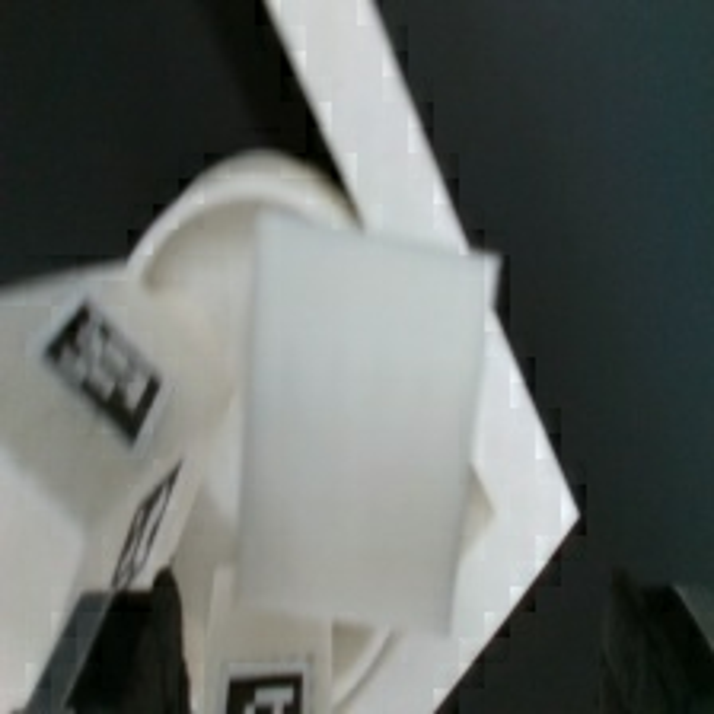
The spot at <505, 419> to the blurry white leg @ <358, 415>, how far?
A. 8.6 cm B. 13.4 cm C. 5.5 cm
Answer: A
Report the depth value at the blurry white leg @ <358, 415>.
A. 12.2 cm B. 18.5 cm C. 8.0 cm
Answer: C
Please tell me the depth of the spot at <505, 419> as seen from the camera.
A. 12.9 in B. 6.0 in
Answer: B
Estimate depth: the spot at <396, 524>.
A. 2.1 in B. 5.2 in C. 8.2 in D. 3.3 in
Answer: D
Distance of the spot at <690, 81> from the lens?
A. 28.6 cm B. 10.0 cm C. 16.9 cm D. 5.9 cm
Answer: C
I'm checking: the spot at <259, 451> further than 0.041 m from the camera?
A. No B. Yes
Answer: B
